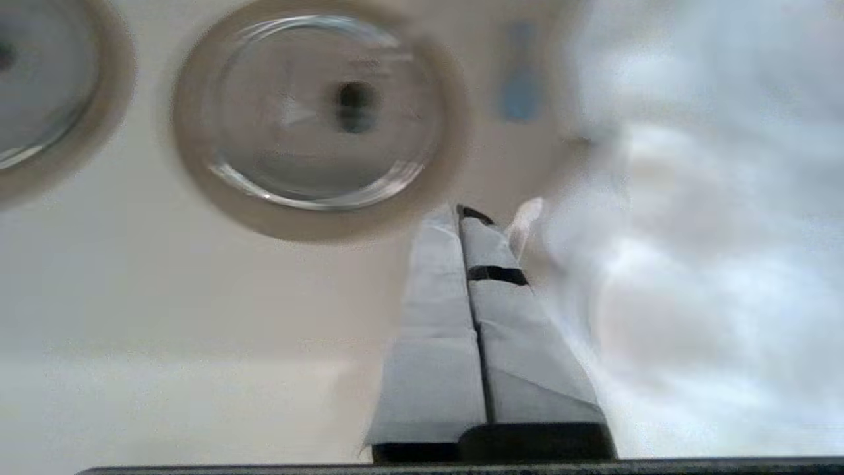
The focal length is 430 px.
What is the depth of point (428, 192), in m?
0.452
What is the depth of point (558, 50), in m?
0.536
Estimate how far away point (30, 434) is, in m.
0.333
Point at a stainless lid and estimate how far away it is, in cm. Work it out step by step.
Position in the image: (318, 111)
Edges: (189, 115), (444, 106)
Apparent size = √((444 - 189)² + (115 - 106)²) = 255 px
Physical size ≈ 27.1 cm
Depth = focal length × physical size / apparent size = 430 × 27.1 / 255 = 45.7 cm
